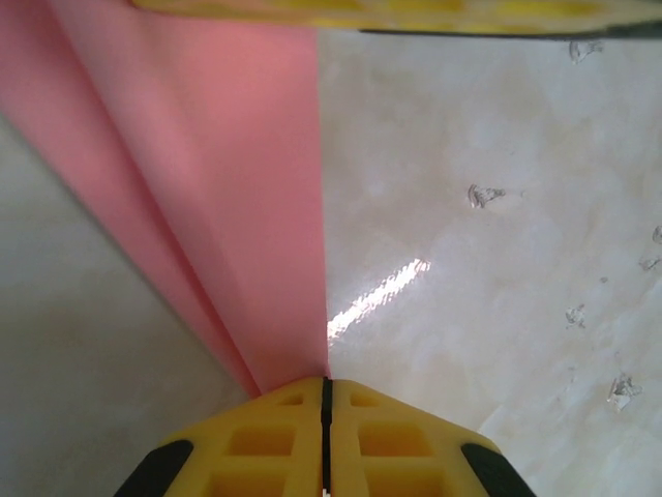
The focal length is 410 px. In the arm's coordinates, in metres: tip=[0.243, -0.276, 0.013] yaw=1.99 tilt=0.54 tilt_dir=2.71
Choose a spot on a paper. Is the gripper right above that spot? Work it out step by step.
Paper: at (239, 176)
Spot straight below the gripper: (323, 396)
Error right in the picture ≈ -0.019 m
Error up in the picture ≈ 0.050 m
Picture right, in the arm's axes = (cos(yaw), sin(yaw)) = (cos(1.99), sin(1.99)) = (-0.407, 0.913)
Picture up, in the arm's axes = (-sin(yaw), cos(yaw)) = (-0.913, -0.407)
Move = error right * picture right + error up * picture up = -0.019 * (-0.407, 0.913) + 0.050 * (-0.913, -0.407) = (-0.038, -0.038) m
Goal = tip + move = (0.243, -0.276) + (-0.038, -0.038) = (0.205, -0.314) m
Distance to move = sqrt((-0.038)^2 + (-0.038)^2) = 0.054 m
Lined up (within 0.02 m)? 0.054 >= 0.02, so no
